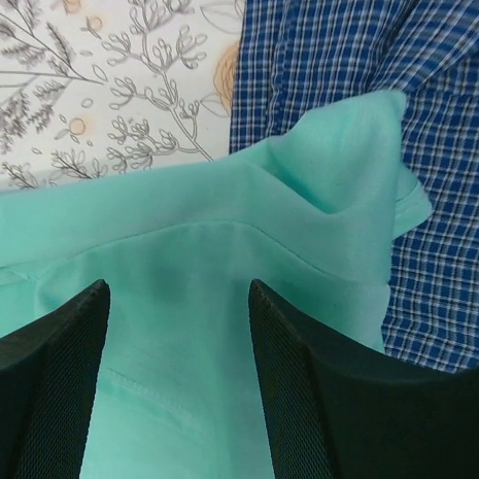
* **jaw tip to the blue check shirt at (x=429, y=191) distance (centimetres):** 11.8
